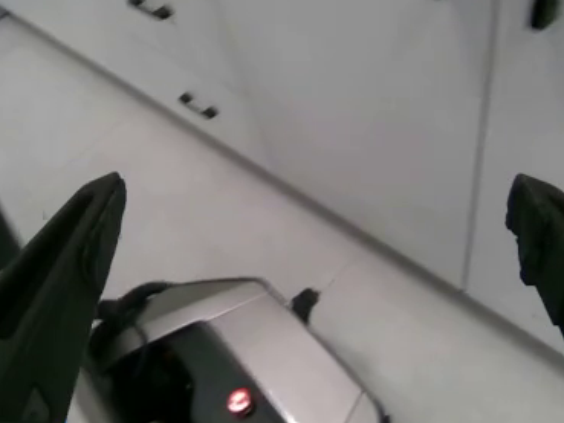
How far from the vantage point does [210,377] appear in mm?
655

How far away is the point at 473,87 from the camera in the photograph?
1.496 feet

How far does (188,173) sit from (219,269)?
278mm

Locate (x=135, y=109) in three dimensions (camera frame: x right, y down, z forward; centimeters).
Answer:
(-40.2, -28.0, 135.7)

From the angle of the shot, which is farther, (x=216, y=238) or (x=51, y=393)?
(x=216, y=238)

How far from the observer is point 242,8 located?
653 mm

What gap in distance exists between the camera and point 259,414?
2.001ft

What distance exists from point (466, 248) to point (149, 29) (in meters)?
0.686

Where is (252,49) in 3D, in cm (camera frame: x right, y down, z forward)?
(-4.3, -23.3, 71.4)

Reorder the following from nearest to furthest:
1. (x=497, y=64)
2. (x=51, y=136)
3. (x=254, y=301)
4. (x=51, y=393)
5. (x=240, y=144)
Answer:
(x=51, y=393), (x=497, y=64), (x=254, y=301), (x=240, y=144), (x=51, y=136)

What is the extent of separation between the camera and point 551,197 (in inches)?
4.27

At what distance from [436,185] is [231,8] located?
1.190 ft

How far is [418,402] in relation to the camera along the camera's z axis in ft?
2.525

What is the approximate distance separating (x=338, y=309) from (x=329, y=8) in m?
0.537

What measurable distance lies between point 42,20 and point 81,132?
0.409m

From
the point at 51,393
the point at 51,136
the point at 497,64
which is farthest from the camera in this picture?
the point at 51,136

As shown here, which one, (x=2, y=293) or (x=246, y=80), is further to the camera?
(x=246, y=80)

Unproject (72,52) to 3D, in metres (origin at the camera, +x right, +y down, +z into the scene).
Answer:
(-0.680, -0.516, 1.602)

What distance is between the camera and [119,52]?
1.169m

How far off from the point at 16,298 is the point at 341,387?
0.561 metres

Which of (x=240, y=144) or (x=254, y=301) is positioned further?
(x=240, y=144)

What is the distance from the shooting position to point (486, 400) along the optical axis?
0.732 metres

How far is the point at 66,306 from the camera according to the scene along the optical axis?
0.088 metres
